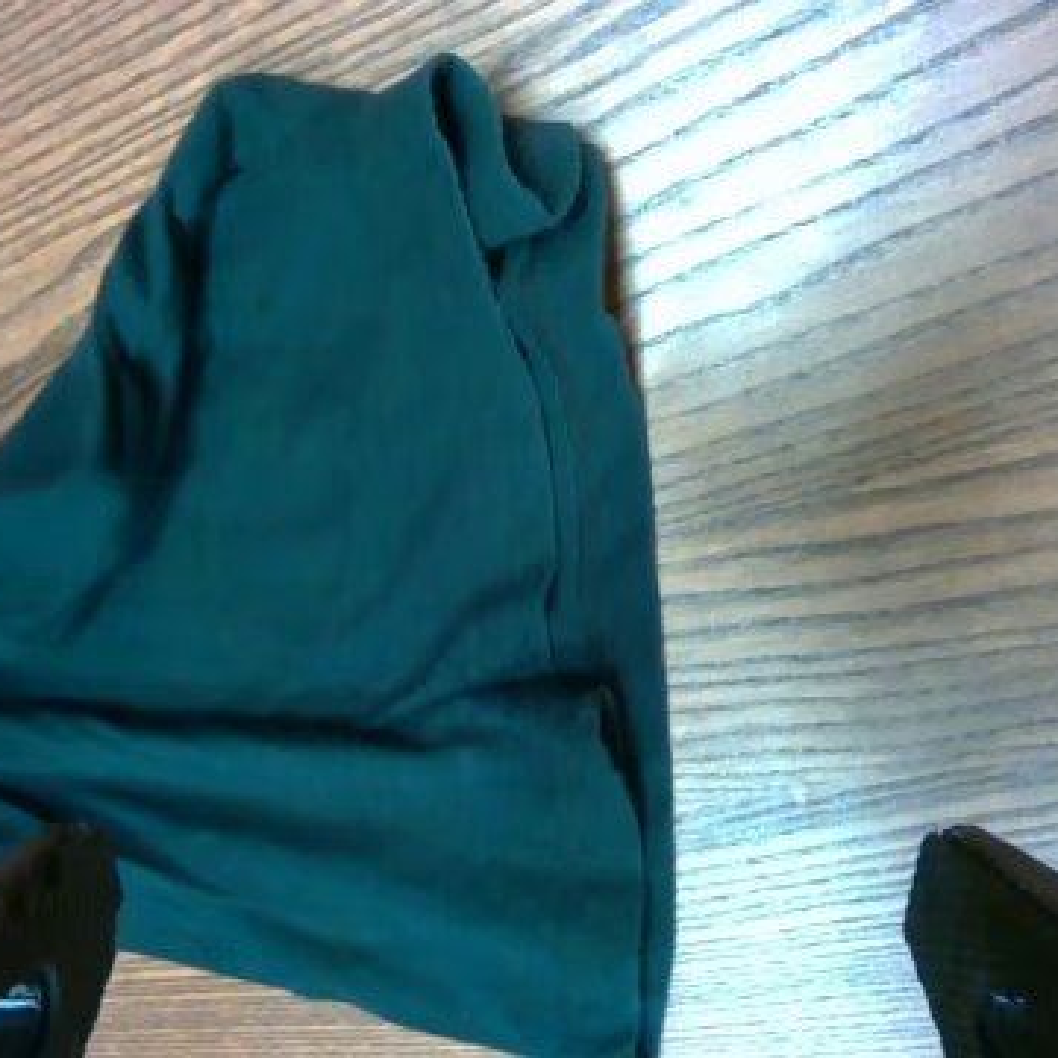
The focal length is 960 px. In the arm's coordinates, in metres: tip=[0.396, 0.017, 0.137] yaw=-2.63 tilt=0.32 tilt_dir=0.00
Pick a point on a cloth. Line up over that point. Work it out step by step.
Cloth: pixel (263, 636)
Going straight down, the gripper lands at: (684, 516)
Error right in the picture ~ -0.116 m
Error up in the picture ~ -0.044 m
Picture right, in the arm's axes = (cos(yaw), sin(yaw)) = (cos(-2.63), sin(-2.63)) = (-0.872, -0.490)
Picture up, in the arm's axes = (-sin(yaw), cos(yaw)) = (0.490, -0.872)
Move = error right * picture right + error up * picture up = -0.116 * (-0.872, -0.490) + (-0.044) * (0.490, -0.872) = (0.080, 0.095) m
Target = tip + move = (0.396, 0.017) + (0.080, 0.095) = (0.476, 0.112) m
Distance to move = sqrt(0.080**2 + 0.095**2) = 0.124 m
Already lined up (within 0.02 m)? 0.124 >= 0.02, so no
